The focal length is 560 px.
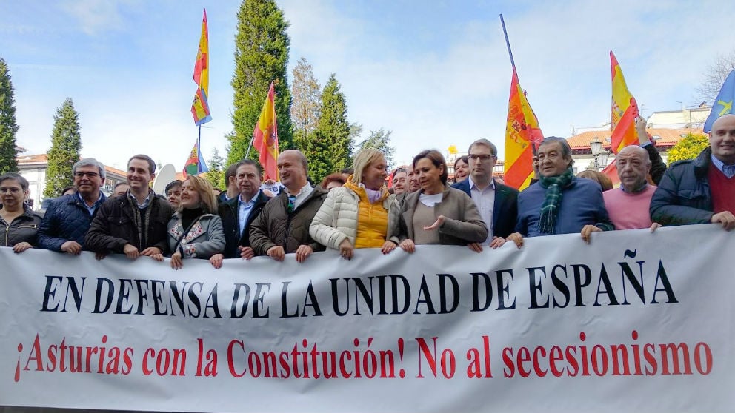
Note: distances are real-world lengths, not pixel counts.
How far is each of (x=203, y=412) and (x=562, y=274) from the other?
2.53m

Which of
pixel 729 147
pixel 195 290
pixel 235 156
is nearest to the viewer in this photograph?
pixel 729 147

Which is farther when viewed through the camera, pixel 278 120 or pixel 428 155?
pixel 278 120

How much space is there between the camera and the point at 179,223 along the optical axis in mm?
4270

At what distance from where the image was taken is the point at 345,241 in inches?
145

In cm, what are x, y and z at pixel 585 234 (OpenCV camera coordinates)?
(136, 18, 347)

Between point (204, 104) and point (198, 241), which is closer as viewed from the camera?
point (198, 241)

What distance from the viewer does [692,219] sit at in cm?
335

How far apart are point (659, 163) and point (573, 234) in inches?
83.3

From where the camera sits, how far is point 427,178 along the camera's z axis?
12.3 ft

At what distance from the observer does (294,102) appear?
4469cm

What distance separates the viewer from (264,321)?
388 cm

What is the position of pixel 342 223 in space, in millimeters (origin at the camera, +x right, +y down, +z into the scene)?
(-167, 117, 3750)

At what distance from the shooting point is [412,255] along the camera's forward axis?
12.2 feet

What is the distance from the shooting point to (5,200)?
4605 mm

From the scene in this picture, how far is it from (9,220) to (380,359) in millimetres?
3359

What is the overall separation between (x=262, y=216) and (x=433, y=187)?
50.8 inches

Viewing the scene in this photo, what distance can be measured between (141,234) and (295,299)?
1.32 meters

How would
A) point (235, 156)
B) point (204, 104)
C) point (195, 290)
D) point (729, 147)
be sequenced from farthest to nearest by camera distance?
1. point (235, 156)
2. point (204, 104)
3. point (195, 290)
4. point (729, 147)

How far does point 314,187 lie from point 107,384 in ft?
6.64

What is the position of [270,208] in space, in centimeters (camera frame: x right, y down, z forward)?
(-72, 1, 411)

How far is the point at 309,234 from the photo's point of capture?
4.01m

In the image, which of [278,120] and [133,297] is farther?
[278,120]
